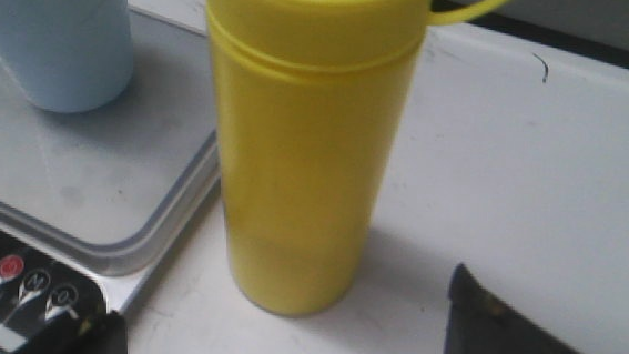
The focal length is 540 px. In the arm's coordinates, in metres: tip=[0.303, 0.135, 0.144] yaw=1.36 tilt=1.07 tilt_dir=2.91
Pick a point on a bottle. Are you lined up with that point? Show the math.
Bottle: at (314, 129)
Where the gripper would land if lowered vertically: below the picture
Offset right in the picture ≈ 0.010 m
Offset up in the picture ≈ 0.059 m
Picture right, in the arm's axes = (cos(yaw), sin(yaw)) = (cos(1.36), sin(1.36)) = (0.209, 0.978)
Picture up, in the arm's axes = (-sin(yaw), cos(yaw)) = (-0.978, 0.209)
Move = offset right * picture right + offset up * picture up = 0.010 * (0.209, 0.978) + 0.059 * (-0.978, 0.209) = (-0.056, 0.022) m
Target = tip + move = (0.303, 0.135) + (-0.056, 0.022) = (0.247, 0.157) m
Distance to move = sqrt((-0.056)^2 + 0.022^2) = 0.060 m
Lined up (within 0.02 m)? 0.060 >= 0.02, so no
